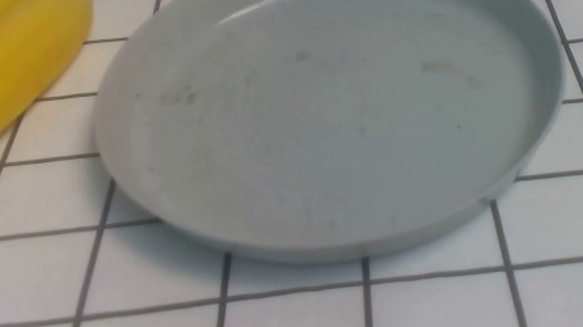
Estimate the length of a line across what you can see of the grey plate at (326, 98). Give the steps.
Physical span ≈ 18.5 cm
Opposite edges: (96, 104), (560, 104)
Apparent span = 560 - 96 = 464 px
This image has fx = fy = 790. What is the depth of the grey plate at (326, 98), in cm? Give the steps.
Distance from the camera = focal length * physical span / apparent span = 790 * 18.5 / 464 = 31.5 cm
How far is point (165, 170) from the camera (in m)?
0.314
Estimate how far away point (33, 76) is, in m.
0.342
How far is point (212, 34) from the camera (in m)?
0.379
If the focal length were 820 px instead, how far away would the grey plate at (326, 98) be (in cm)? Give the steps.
Distance from the camera = focal length * physical span / apparent span = 820 * 18.5 / 464 = 32.7 cm
